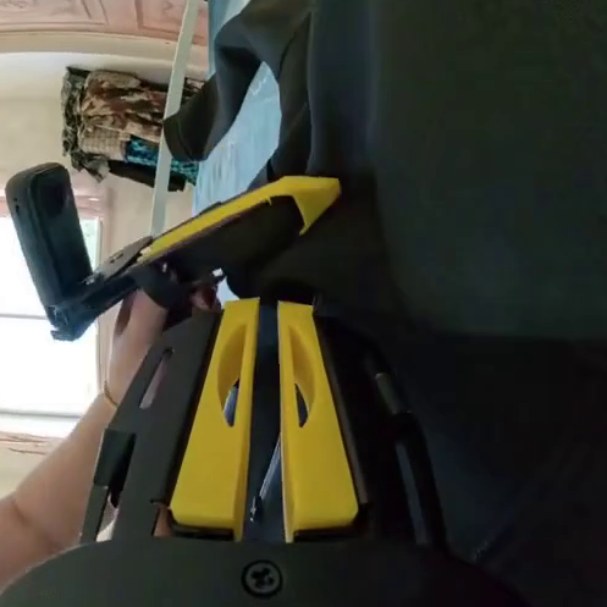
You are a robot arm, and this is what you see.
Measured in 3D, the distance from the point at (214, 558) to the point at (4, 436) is 384.0 centimeters.
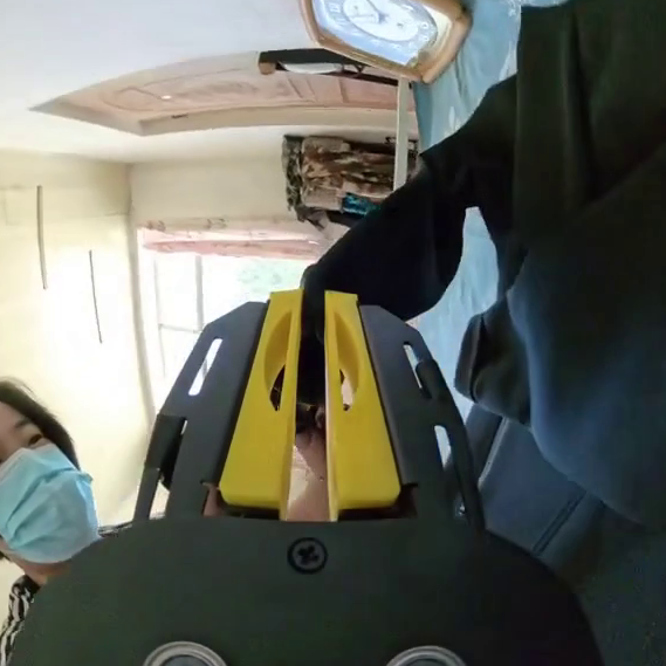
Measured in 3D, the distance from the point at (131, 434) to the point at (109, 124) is 320.6 centimeters.
